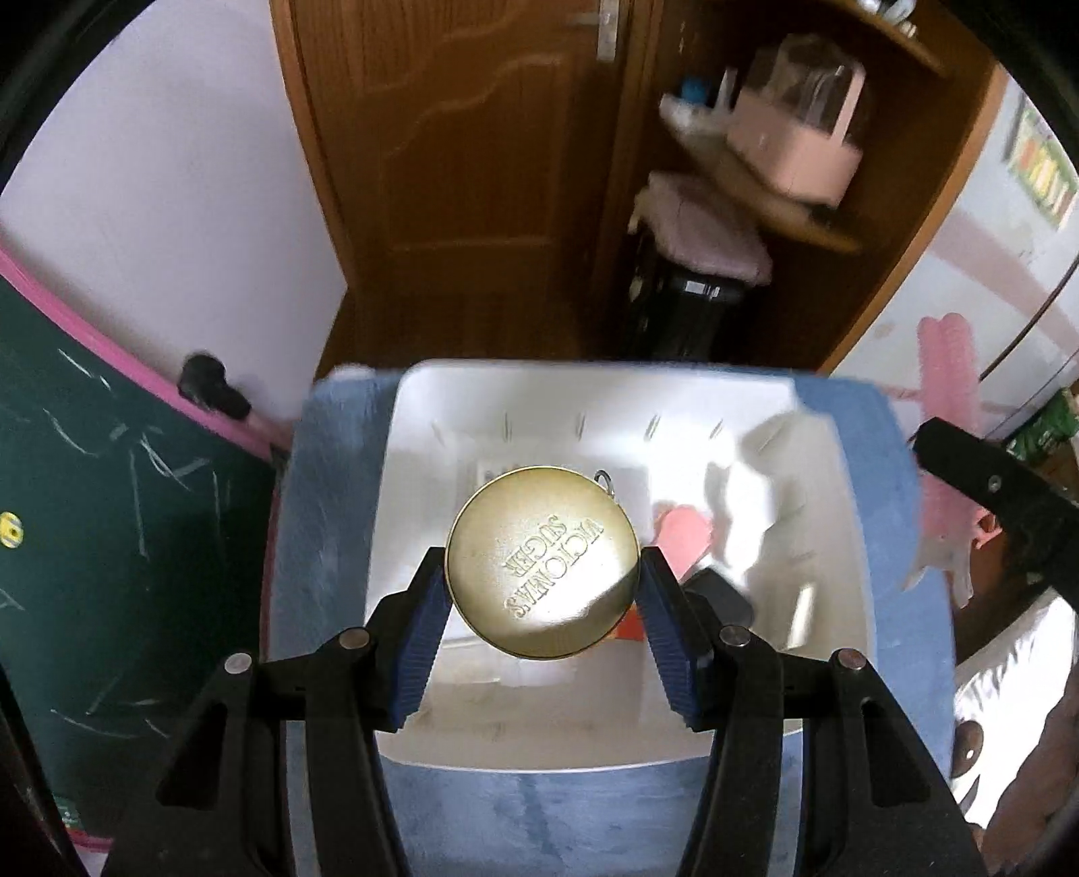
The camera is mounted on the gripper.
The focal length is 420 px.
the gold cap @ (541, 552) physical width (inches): 2
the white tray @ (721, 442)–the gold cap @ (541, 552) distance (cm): 27
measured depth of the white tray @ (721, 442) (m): 0.33
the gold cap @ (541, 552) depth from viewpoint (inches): 4
